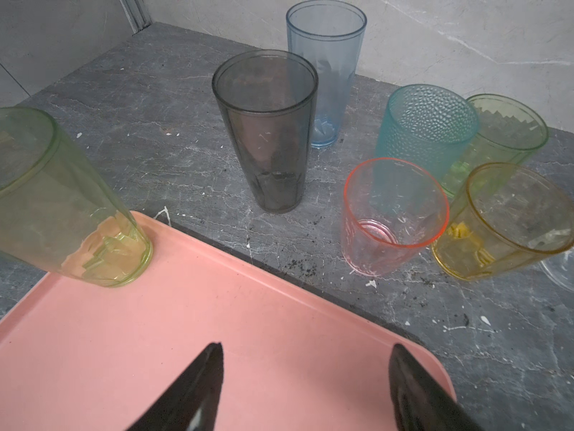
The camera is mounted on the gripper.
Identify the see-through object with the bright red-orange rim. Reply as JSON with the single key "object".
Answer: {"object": "cup"}
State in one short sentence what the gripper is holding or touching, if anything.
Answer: The gripper isn't holding anything.
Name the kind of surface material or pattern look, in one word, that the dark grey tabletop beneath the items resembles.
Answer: Stone
Does the tray at (126, 336) appear on the left or right relative to the tool tip? Format: JSON
Answer: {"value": "left"}
Tool tip moves 15 centimetres along its heading. Still short of the tray at (126, 336) afterwards? Format: JSON
Answer: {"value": false}
